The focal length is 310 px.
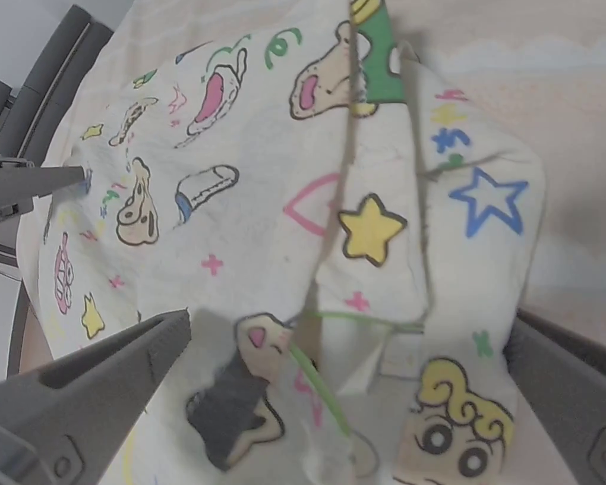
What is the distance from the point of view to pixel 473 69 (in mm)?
97

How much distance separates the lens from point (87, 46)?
140.3cm

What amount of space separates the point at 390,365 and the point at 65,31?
2258 mm

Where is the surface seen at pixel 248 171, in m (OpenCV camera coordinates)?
(-0.021, -0.026, 0.113)

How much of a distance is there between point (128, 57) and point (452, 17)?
16.97 inches

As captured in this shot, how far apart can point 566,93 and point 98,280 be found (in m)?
0.214

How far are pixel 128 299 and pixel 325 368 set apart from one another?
0.299ft

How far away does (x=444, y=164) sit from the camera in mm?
87

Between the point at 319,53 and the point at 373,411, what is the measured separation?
4.70 inches

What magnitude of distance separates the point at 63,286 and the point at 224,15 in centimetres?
24.9

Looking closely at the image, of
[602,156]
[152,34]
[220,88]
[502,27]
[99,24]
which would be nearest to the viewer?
[602,156]

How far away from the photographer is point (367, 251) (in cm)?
9.3

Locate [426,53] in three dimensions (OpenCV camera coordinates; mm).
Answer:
(55, -81, 110)

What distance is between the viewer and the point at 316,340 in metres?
0.097

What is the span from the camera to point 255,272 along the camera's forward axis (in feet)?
0.335

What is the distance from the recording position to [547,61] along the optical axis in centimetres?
7.9

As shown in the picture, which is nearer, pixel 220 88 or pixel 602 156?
pixel 602 156

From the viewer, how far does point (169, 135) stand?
158mm

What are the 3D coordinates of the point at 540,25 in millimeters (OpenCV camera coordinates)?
(96, -81, 80)

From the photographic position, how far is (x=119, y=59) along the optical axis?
38.9 cm

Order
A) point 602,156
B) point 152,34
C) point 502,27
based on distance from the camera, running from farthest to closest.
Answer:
point 152,34, point 502,27, point 602,156

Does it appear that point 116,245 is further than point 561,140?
Yes
